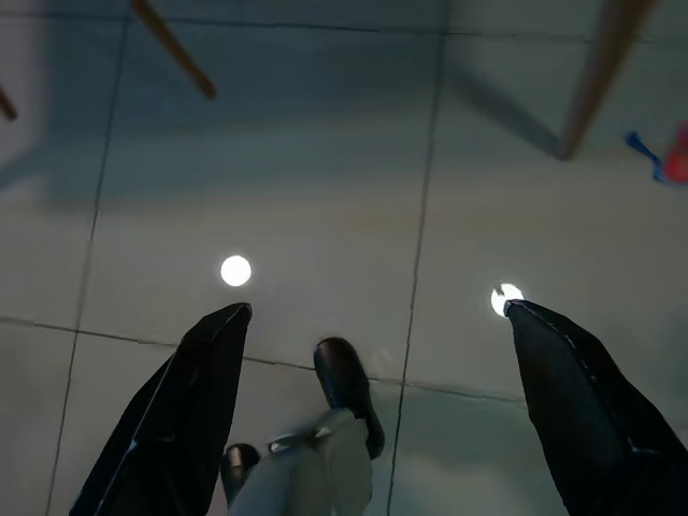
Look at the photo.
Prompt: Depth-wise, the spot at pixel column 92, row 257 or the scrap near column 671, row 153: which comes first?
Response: It looks like the scrap near column 671, row 153 is nearer.

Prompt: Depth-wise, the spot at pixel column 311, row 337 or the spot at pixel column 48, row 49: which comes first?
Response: It looks like the spot at pixel column 311, row 337 is nearer.

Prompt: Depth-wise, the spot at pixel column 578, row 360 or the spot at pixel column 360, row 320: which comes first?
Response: It looks like the spot at pixel column 578, row 360 is nearer.

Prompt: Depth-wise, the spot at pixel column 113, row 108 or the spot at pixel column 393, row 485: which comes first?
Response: It looks like the spot at pixel column 393, row 485 is nearer.

